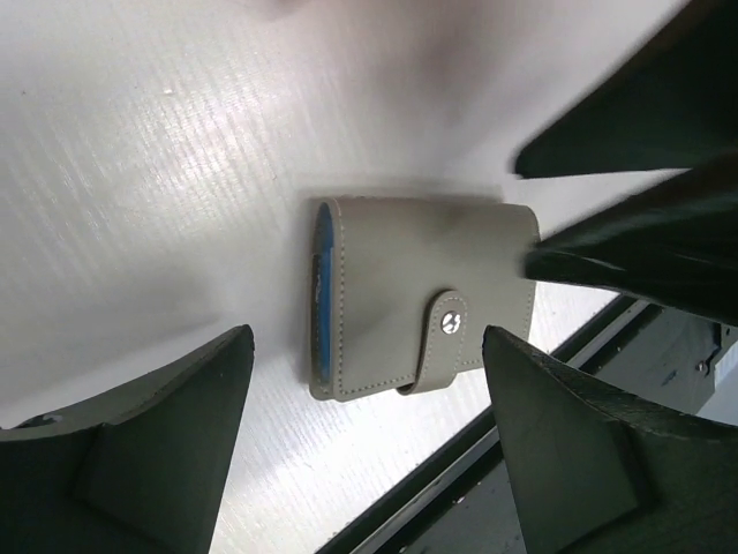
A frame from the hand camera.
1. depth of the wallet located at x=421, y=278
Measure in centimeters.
17 centimeters
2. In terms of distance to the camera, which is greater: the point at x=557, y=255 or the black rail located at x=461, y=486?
The black rail located at x=461, y=486
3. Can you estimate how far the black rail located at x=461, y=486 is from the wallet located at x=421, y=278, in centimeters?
14 centimeters
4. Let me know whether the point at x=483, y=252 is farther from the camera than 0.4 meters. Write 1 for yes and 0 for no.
0
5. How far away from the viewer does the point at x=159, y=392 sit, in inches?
4 inches
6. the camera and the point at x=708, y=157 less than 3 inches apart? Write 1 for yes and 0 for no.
0
